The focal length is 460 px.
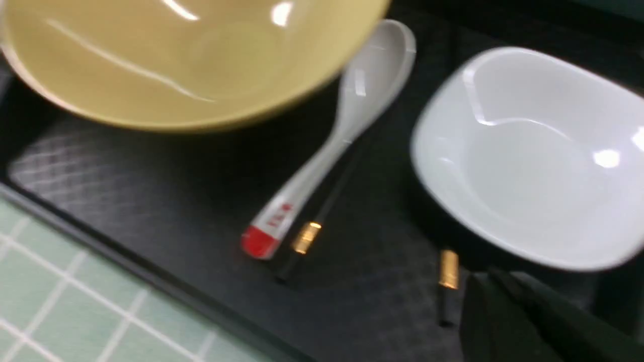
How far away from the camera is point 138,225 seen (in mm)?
282

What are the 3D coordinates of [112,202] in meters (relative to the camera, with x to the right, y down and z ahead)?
(-0.139, 0.009, 0.291)

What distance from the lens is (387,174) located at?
0.284 m

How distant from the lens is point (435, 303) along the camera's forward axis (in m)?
0.245

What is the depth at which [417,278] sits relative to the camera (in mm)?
252

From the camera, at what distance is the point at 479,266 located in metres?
0.252

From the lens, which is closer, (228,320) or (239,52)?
(228,320)

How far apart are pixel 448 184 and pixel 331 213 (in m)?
0.070

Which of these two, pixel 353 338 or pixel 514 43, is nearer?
pixel 353 338

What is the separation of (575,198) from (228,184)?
206 millimetres

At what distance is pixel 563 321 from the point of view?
0.268ft

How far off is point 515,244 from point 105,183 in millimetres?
251

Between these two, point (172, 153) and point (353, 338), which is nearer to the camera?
point (353, 338)

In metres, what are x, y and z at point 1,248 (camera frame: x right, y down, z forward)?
(-0.203, 0.036, 0.282)

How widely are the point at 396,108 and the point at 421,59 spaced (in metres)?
0.046

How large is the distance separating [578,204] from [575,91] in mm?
69

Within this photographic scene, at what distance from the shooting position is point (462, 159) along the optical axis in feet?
0.900

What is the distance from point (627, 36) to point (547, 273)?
0.181 metres

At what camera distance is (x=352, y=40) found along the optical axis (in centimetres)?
23.6

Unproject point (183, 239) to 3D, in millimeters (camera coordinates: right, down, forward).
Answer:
(-89, 30, 275)

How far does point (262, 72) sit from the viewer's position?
0.311m
